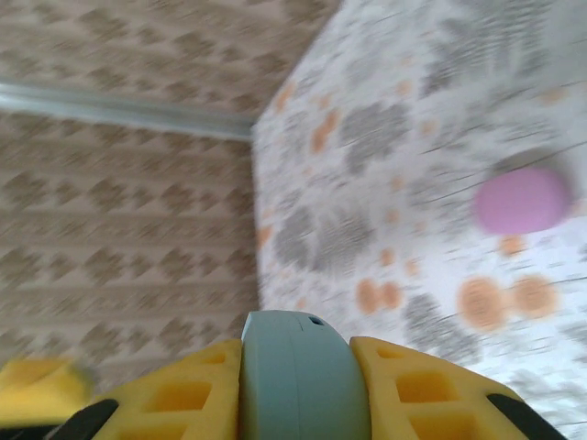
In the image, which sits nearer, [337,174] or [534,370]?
[534,370]

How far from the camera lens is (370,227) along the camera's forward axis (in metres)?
0.407

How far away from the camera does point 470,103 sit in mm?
290

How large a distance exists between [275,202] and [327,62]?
0.868 feet

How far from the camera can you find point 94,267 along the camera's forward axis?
0.679 meters

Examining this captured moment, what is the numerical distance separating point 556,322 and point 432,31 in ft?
0.867

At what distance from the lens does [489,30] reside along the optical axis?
27.6 centimetres

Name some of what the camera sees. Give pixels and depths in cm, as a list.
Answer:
- pink case [522, 198]: 22.5 cm

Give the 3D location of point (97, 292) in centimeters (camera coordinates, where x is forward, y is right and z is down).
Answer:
(67.1, -37.5, 13.8)

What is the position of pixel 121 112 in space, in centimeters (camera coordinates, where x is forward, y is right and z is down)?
(74.2, -36.4, -22.4)

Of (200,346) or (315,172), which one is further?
(200,346)

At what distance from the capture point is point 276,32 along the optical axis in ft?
1.908

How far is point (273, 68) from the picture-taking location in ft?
2.207

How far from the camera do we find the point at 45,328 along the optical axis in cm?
62.6

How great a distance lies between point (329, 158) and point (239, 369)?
1.434ft

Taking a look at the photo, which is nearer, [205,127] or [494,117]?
[494,117]

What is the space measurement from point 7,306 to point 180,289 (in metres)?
0.287

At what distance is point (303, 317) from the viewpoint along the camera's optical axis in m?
0.095
